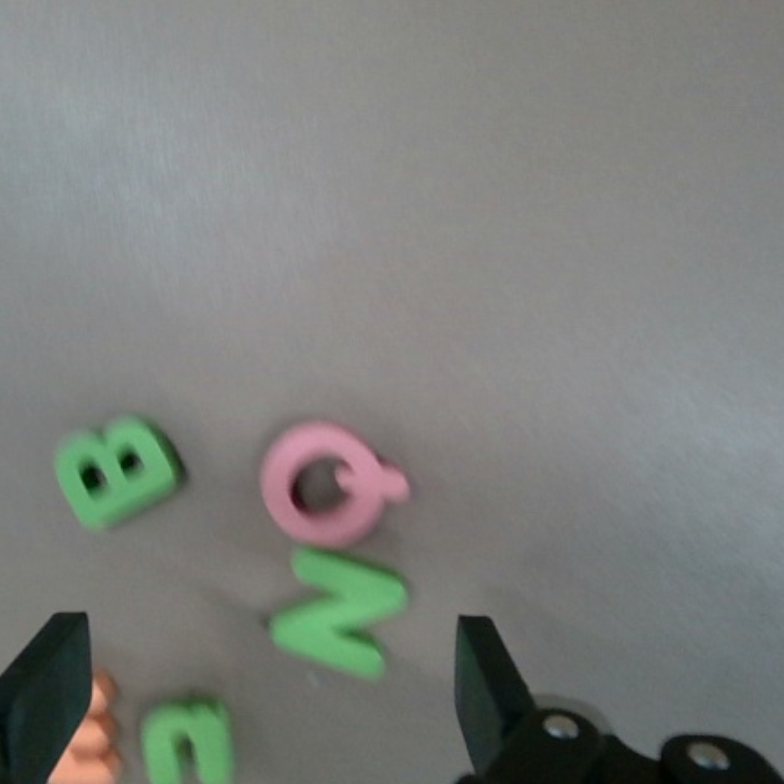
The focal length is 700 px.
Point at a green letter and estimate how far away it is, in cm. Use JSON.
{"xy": [319, 631], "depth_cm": 19.5}
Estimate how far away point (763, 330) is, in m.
0.186
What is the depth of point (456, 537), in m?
0.197
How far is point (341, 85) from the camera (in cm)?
18.9
